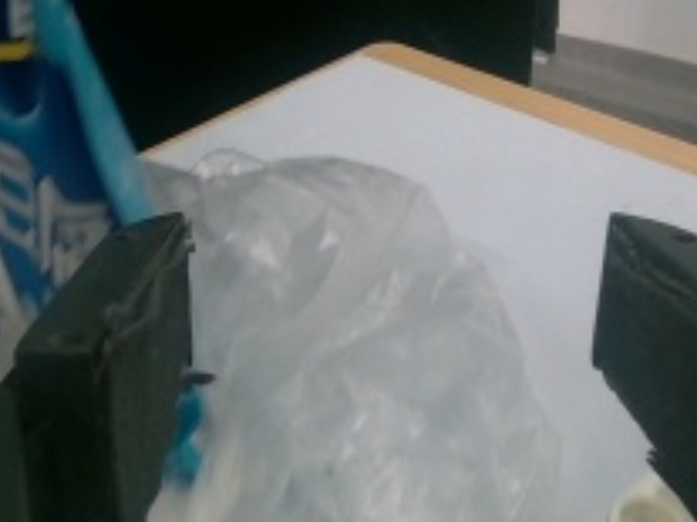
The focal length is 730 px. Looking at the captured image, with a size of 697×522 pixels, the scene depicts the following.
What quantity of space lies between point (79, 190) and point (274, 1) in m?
1.383

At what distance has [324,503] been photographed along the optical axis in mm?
301

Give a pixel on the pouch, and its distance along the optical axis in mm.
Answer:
[18, 109], 224 mm

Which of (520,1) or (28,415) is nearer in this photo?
(28,415)

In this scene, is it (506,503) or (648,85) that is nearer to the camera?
(506,503)

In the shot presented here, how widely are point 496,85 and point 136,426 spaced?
1.811 ft

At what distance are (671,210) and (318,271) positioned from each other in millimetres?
237

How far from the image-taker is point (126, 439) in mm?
73

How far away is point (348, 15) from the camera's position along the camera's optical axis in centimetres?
156.9

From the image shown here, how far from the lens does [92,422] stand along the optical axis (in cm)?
6.9

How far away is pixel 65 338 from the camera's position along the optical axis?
7.0 centimetres

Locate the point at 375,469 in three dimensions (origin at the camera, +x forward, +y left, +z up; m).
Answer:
(0.311, -0.011, -0.087)

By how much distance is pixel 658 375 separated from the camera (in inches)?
3.48

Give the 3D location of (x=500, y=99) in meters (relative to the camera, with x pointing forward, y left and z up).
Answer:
(0.565, -0.117, 0.126)

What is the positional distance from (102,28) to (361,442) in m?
1.160

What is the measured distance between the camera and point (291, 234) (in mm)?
315

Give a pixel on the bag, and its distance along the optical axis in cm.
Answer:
(345, 479), 30.9 cm

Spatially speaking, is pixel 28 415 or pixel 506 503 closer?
pixel 28 415

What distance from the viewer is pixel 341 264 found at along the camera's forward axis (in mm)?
312
